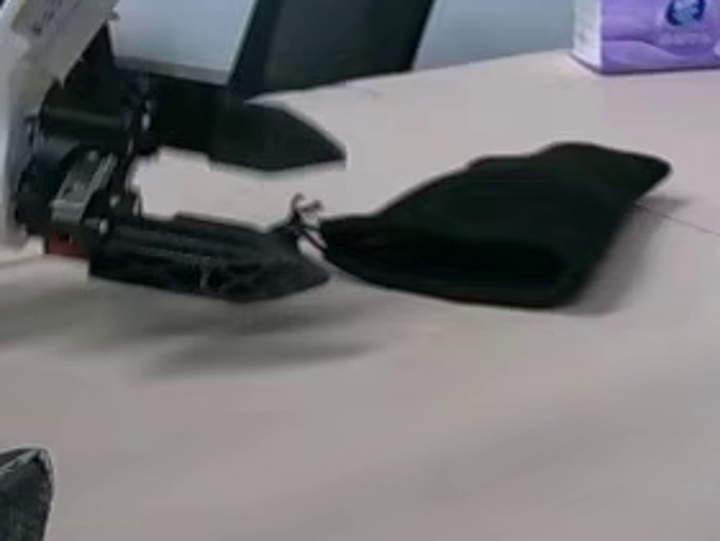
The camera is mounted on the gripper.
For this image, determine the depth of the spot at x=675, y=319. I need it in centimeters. 33.8
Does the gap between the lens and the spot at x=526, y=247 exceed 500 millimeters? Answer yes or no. no
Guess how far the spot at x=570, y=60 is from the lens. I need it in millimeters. 795
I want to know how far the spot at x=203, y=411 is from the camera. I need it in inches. 11.3
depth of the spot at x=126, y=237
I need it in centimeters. 31.4
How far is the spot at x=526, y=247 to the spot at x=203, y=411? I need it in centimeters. 13.6
